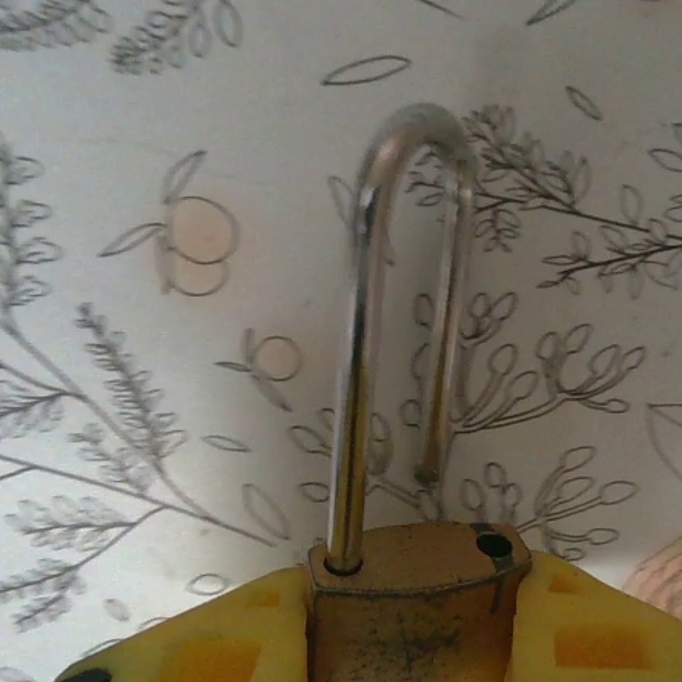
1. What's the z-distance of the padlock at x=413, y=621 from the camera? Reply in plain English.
The distance from the camera to the padlock at x=413, y=621 comes out to 77 millimeters.
